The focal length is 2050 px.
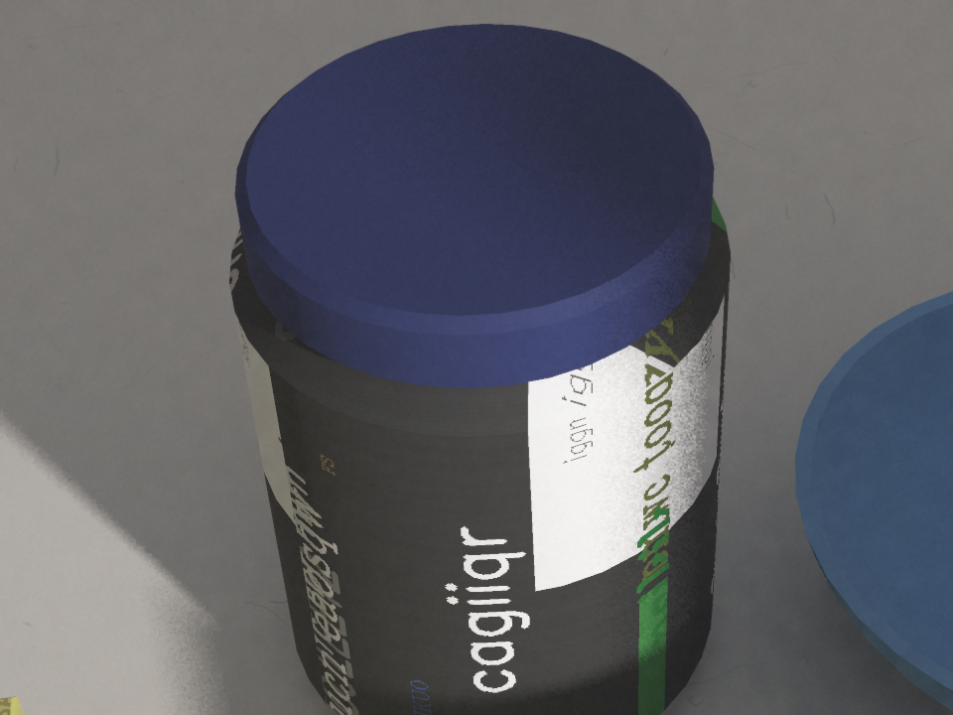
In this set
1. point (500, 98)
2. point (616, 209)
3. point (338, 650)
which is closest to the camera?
point (616, 209)

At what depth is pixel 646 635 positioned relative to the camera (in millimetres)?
357

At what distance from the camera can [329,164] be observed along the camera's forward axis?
0.32m

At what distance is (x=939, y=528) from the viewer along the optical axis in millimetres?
408

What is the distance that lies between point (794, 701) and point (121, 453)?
153mm

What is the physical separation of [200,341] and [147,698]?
9.8 centimetres

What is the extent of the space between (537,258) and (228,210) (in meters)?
0.20

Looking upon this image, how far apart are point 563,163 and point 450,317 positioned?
3.8 centimetres

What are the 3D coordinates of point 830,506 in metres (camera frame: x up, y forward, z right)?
(-0.028, 0.388, 0.067)

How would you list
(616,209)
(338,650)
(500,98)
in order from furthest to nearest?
(338,650), (500,98), (616,209)

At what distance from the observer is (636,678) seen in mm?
363

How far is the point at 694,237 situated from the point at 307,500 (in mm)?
78

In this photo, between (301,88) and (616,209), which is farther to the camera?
(301,88)

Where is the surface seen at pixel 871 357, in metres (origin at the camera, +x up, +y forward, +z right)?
(0.000, 0.403, 0.078)

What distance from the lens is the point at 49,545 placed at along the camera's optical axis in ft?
1.38

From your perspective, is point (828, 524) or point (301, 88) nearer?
point (301, 88)

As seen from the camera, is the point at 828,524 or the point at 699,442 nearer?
the point at 699,442

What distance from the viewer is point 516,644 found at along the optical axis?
0.34 metres

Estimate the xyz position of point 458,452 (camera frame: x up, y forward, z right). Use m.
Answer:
(-0.014, 0.309, -0.003)

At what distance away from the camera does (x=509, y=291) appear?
30.0cm

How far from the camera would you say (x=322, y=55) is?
53.7 centimetres

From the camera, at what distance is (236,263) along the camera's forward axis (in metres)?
0.34
